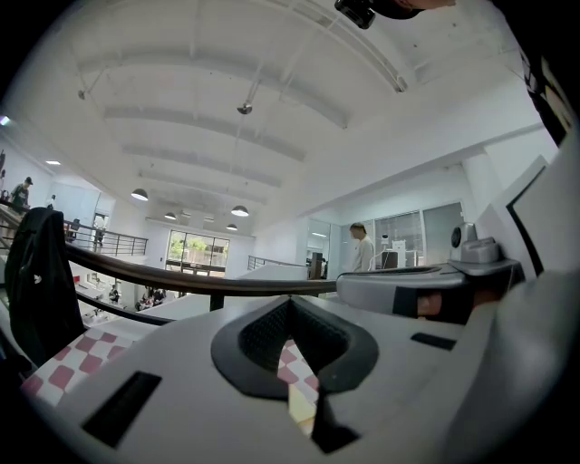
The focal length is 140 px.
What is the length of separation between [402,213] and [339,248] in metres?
2.15

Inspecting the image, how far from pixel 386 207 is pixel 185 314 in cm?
458.3

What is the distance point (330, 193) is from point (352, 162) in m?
0.63

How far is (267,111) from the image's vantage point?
6.823 feet

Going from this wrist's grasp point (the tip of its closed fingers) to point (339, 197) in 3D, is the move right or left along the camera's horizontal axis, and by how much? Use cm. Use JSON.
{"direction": "right", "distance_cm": 79.1}

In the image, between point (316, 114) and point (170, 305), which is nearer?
point (170, 305)

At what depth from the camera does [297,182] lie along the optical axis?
3463 mm

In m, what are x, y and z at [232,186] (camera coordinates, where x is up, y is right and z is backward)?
(1.674, -2.112, -4.682)

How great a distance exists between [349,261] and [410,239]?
181.3 centimetres

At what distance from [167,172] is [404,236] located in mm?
7598

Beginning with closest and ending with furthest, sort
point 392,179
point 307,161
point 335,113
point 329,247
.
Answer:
1. point 392,179
2. point 335,113
3. point 307,161
4. point 329,247

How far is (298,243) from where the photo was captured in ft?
11.71

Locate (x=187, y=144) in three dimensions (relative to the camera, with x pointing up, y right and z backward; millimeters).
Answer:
(2363, -2779, -2813)

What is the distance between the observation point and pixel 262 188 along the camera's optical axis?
15.776ft

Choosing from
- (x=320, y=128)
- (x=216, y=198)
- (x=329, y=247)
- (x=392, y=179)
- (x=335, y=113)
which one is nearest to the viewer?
(x=392, y=179)

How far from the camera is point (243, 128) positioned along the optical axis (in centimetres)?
249.5

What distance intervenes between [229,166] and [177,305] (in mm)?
3844

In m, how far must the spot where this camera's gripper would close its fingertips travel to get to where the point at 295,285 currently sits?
0.63

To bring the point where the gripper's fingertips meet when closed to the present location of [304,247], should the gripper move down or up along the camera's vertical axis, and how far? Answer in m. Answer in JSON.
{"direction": "down", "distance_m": 0.380}

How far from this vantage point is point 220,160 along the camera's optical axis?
358.5cm

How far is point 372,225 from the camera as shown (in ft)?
11.71

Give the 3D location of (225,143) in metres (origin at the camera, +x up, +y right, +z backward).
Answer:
(2.216, -1.625, -2.906)

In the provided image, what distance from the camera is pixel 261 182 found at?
4230 mm

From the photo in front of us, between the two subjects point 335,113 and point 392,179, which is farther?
point 335,113

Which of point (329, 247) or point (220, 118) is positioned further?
point (329, 247)

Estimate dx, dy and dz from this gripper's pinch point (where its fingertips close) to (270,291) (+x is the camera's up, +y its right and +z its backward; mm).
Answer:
(-232, -100, -507)

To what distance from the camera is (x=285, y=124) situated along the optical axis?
7.736ft
